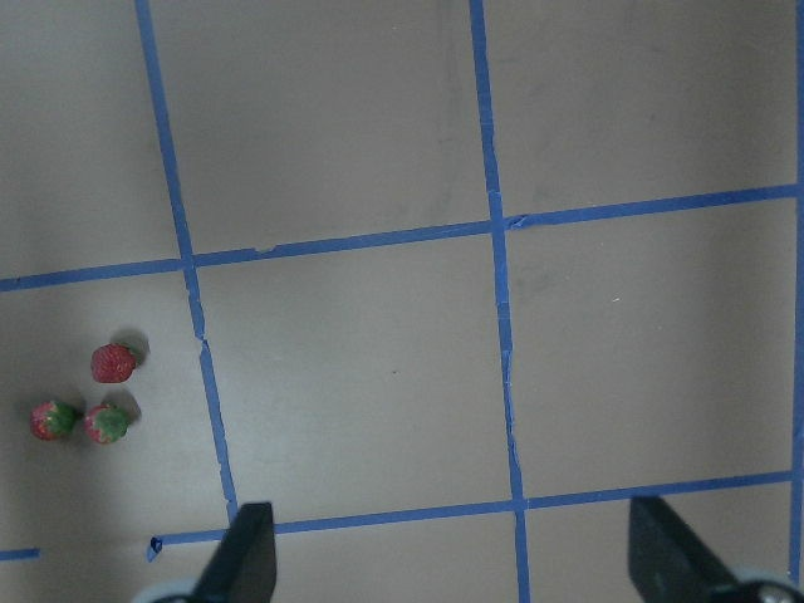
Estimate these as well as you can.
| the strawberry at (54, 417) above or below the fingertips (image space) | above |
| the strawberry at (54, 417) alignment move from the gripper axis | left: 29 centimeters and down: 6 centimeters |
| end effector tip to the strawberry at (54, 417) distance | 41 centimeters |
